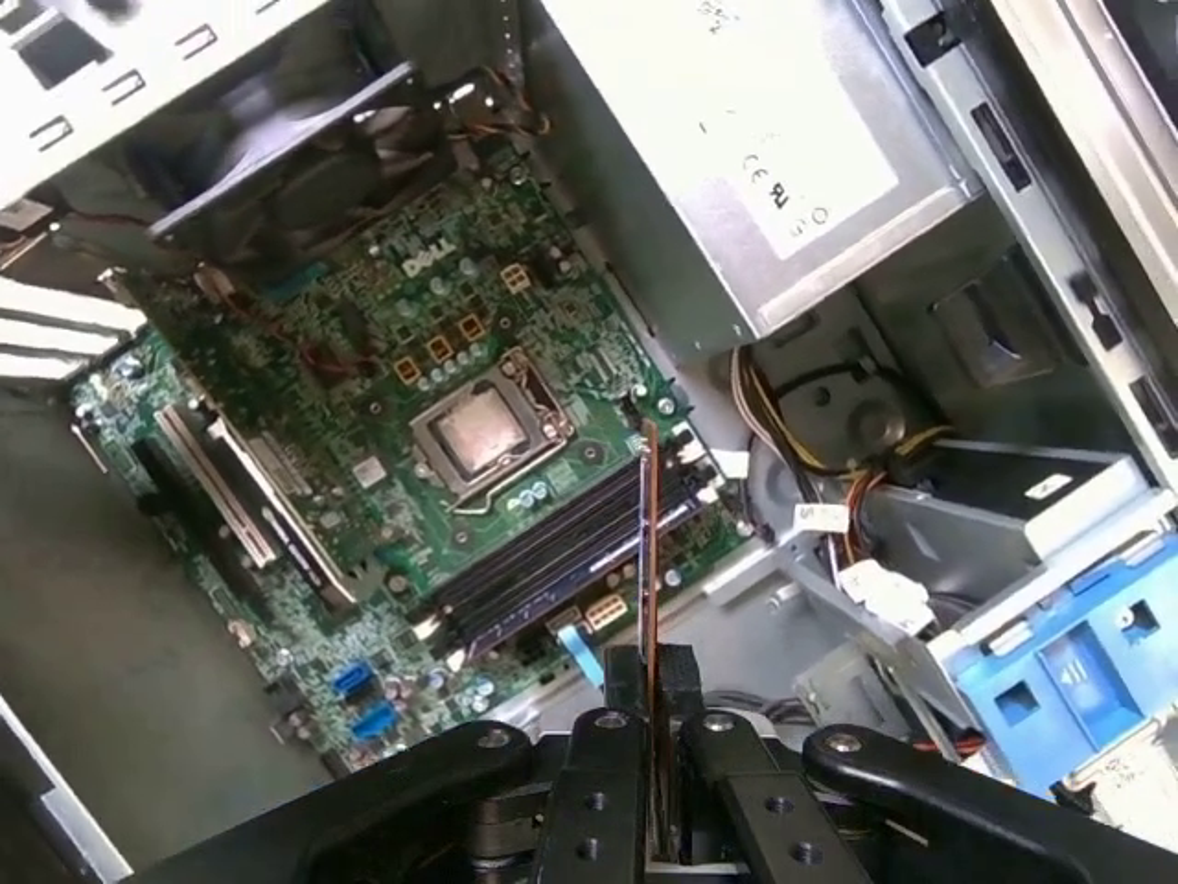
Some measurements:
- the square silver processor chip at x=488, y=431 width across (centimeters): 6.8
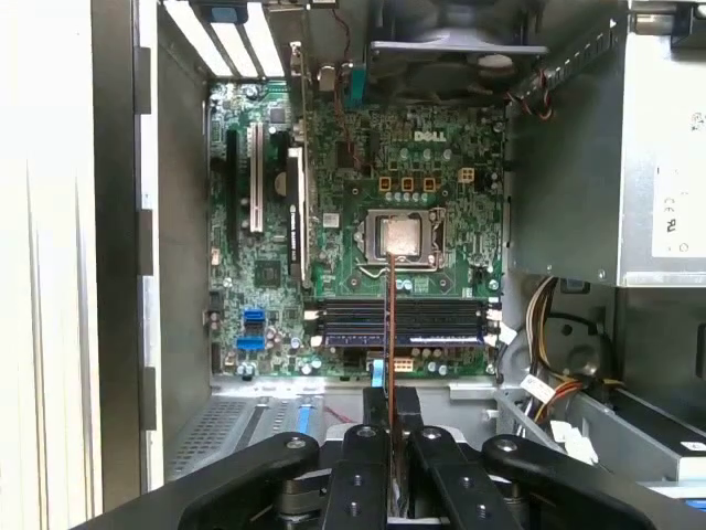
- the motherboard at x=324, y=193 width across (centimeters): 24.4
